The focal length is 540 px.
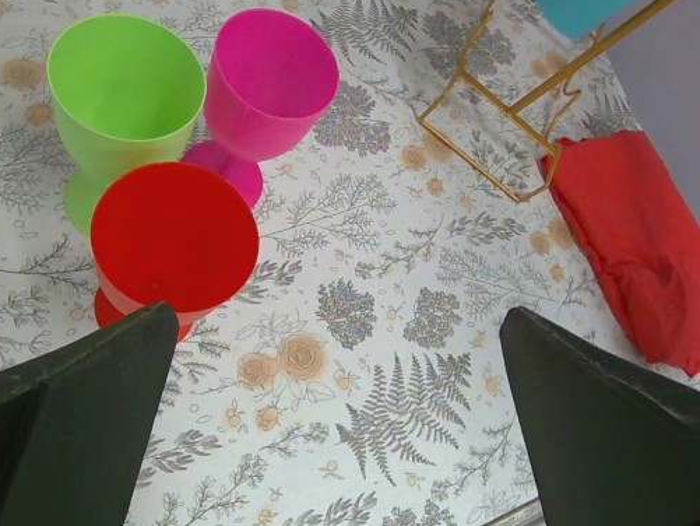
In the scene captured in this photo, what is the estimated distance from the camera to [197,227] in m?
0.296

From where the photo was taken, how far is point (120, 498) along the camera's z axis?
0.117m

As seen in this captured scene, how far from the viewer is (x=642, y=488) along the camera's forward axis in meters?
0.082

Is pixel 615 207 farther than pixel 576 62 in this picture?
Yes

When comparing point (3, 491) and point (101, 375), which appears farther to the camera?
point (101, 375)

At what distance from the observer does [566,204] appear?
644 millimetres

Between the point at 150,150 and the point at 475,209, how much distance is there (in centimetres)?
38.8

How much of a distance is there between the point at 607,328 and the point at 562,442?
56.8 cm

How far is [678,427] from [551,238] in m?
0.589

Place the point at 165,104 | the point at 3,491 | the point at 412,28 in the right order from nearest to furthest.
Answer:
the point at 3,491
the point at 165,104
the point at 412,28

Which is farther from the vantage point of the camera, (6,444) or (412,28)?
(412,28)

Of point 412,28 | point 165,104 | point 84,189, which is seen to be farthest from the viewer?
point 412,28

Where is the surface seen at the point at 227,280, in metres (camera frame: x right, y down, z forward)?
(-0.065, 0.009, 0.287)

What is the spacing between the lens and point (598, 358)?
0.343 ft

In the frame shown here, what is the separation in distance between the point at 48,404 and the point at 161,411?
33.6 centimetres

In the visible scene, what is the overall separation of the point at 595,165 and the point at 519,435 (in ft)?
1.147

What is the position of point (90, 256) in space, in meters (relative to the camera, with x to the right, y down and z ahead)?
(-0.199, -0.005, 0.412)

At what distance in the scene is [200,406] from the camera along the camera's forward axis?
0.412 meters

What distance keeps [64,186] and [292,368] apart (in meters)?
0.231

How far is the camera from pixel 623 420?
0.284 feet

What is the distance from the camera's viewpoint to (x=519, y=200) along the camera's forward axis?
0.625m

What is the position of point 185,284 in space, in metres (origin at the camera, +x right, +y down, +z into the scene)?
(-0.088, 0.011, 0.288)

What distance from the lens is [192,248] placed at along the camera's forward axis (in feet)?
0.966
